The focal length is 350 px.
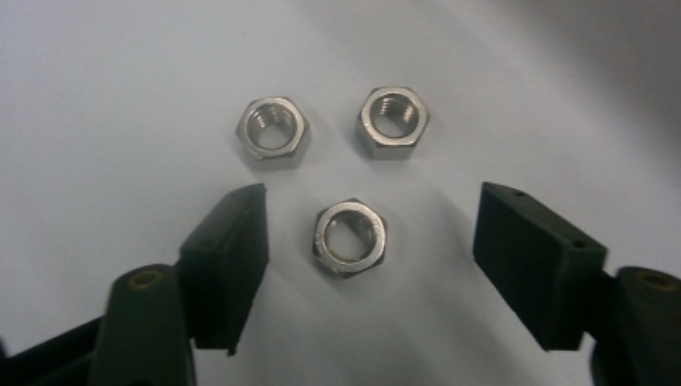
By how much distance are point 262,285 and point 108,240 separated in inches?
2.06

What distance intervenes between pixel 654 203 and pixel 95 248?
18.4cm

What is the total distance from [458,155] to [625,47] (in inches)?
3.11

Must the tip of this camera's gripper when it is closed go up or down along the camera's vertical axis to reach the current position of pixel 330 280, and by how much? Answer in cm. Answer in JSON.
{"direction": "down", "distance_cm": 2.1}

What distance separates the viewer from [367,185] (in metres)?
0.117

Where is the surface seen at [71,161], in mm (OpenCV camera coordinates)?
(-91, -11, 118)

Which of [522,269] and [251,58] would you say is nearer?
[522,269]

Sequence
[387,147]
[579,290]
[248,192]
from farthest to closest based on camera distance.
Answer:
[387,147]
[248,192]
[579,290]

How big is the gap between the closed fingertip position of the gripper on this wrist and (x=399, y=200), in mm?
12

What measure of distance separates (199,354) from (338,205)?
5.9cm

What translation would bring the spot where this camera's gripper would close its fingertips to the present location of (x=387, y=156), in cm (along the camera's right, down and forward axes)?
(0.7, -1.8, 0.3)

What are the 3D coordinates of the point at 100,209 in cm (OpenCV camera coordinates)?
(-7.9, 0.6, 11.4)

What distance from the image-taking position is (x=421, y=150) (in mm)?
120

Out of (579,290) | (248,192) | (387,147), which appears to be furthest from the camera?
(387,147)

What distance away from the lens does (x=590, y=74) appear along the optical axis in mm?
127

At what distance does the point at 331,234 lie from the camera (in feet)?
0.371

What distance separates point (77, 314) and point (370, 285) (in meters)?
0.090

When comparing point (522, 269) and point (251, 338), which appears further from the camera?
point (251, 338)

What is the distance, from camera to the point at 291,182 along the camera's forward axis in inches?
4.61

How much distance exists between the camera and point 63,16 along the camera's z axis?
132mm

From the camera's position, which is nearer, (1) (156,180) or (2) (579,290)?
(2) (579,290)

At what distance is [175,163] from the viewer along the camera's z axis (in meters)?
0.118

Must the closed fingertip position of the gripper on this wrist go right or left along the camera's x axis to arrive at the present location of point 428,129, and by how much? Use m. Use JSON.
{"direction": "right", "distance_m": 0.022}

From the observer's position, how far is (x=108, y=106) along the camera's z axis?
123 mm

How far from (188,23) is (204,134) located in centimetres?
4.7

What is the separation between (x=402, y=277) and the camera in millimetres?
110

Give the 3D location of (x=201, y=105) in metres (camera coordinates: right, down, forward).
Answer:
(-0.049, -0.031, 0.124)
